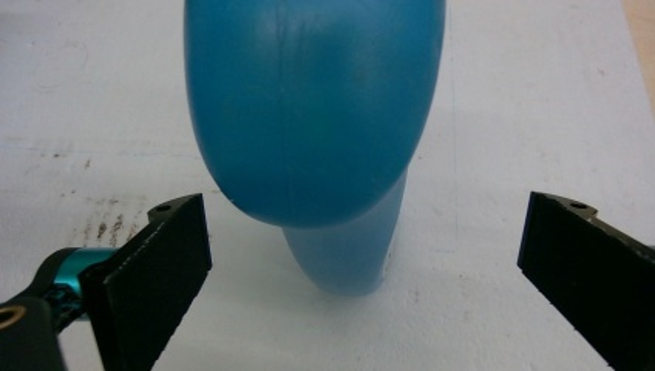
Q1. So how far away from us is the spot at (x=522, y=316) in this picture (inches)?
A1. 7.1in or so.

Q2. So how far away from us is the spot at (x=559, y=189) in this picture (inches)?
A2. 8.1in or so.

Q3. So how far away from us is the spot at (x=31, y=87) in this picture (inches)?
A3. 12.0in or so.

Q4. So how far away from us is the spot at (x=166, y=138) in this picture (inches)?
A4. 10.2in or so.

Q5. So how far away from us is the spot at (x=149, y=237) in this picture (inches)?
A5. 2.8in or so.

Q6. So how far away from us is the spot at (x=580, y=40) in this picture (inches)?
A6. 9.8in or so.

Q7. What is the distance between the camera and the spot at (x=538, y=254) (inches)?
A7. That's 3.5in.

